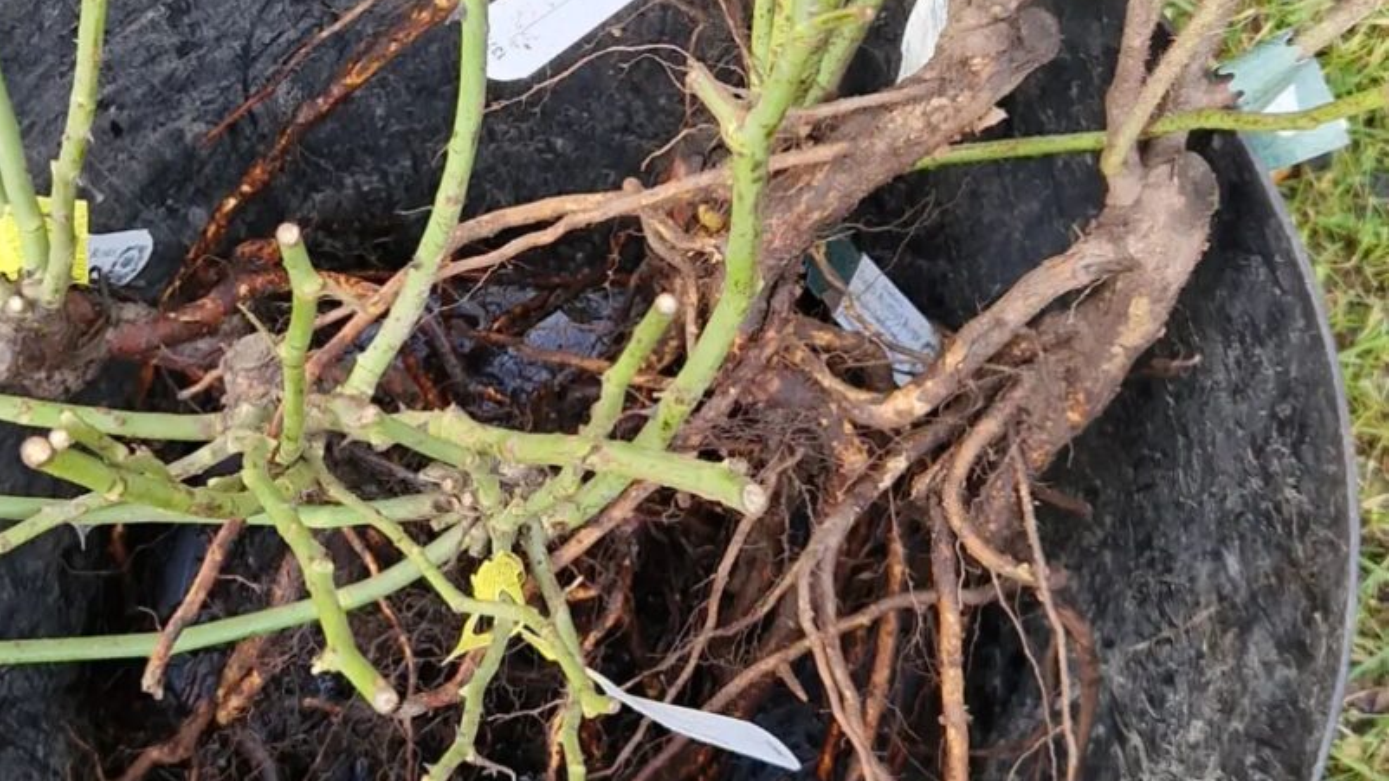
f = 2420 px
breadth of the green plastic tie at pixel (x=1270, y=89): 2.8 cm.
the green rose stem at pixel (x=56, y=645) to the yellow plastic tie at pixel (x=12, y=250) dist: 11.0 cm.
the yellow plastic tie at pixel (x=12, y=250) z distance from camera: 66.0 cm.
